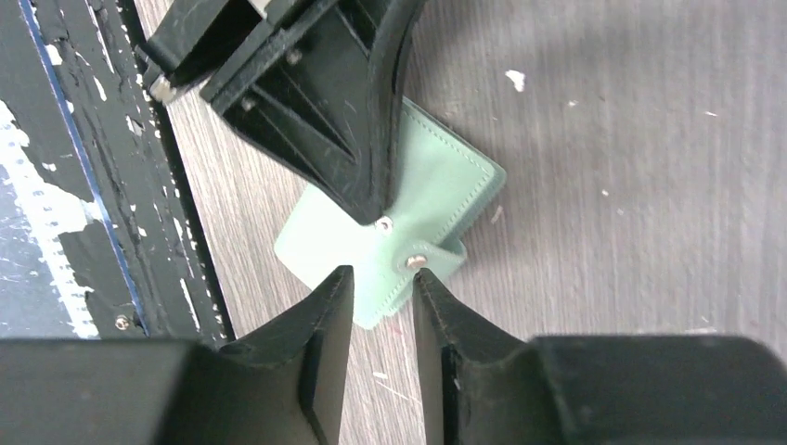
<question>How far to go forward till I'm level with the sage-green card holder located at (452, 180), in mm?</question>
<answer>roughly 45 millimeters</answer>
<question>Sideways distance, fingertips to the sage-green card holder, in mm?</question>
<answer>31 millimeters right</answer>
